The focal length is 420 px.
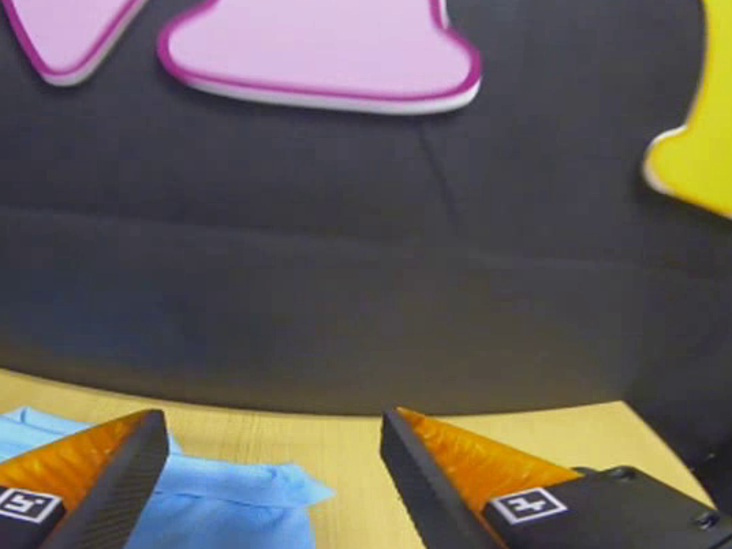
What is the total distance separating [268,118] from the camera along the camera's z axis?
175 mm

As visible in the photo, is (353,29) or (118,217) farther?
(118,217)

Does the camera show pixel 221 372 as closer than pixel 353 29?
No

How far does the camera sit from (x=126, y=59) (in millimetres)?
139

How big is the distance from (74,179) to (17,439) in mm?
274

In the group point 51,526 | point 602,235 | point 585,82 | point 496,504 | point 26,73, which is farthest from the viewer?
point 602,235

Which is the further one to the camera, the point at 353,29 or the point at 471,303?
the point at 471,303

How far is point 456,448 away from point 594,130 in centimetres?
21.3

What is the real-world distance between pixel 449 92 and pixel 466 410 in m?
0.339

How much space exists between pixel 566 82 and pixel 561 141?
0.133 ft

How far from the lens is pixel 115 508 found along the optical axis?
7.5 cm

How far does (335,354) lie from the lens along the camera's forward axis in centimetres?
30.2

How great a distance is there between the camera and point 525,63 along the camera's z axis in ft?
0.568

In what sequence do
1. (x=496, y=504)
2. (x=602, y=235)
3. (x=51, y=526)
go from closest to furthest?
1. (x=51, y=526)
2. (x=496, y=504)
3. (x=602, y=235)

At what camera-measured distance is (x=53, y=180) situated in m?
0.171

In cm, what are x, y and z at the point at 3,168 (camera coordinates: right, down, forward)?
(-19.9, -7.0, 15.6)

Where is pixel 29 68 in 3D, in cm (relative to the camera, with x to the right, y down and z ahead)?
(-15.7, -11.9, 12.4)

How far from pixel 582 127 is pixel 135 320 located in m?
0.326

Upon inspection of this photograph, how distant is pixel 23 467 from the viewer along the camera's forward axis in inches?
2.75

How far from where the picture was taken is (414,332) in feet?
0.967

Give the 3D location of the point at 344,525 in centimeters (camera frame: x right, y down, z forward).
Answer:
(-0.2, 21.8, 26.0)

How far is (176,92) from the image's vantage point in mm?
157

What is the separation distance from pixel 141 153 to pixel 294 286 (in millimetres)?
125
